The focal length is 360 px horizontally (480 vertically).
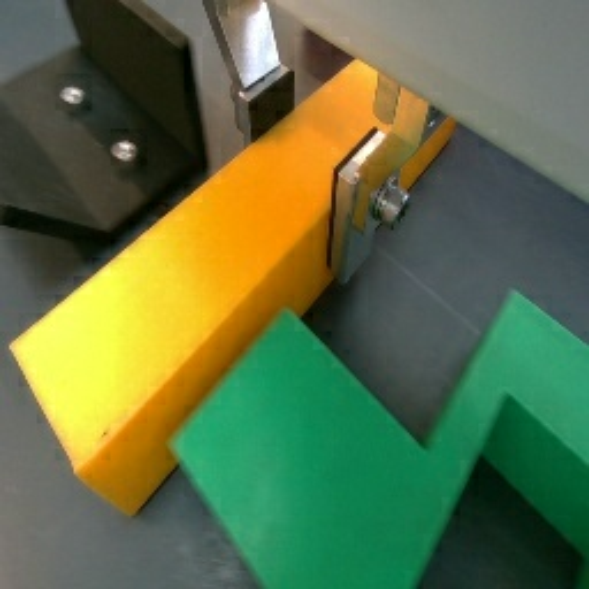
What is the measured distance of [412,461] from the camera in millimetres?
91

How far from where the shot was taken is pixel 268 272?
103 millimetres

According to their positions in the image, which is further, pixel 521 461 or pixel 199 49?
pixel 199 49

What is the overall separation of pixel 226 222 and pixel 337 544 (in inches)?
2.90

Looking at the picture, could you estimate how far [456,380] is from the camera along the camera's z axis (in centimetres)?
13.4

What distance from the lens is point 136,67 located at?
175mm

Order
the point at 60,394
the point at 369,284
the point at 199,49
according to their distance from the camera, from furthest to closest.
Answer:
the point at 199,49, the point at 369,284, the point at 60,394

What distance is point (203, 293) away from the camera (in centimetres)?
9.9

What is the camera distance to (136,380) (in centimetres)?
8.8

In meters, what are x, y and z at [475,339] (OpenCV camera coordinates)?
(0.074, 0.013, 0.142)

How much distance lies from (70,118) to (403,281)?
182 mm

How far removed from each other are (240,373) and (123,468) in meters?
0.035

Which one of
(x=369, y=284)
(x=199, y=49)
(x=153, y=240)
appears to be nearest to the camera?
(x=153, y=240)

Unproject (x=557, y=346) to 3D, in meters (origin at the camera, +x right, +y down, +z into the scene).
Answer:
(0.081, 0.012, 0.107)

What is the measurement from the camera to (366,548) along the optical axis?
83 mm

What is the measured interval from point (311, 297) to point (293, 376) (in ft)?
0.132

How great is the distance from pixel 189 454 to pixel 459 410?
7.3 cm

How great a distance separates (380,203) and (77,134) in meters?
0.162

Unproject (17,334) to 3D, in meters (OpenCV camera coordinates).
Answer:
(-0.107, 0.012, 0.140)

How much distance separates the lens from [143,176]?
0.560 feet

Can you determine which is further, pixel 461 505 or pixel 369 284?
pixel 369 284

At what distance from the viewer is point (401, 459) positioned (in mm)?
92

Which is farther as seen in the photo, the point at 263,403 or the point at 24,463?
the point at 24,463
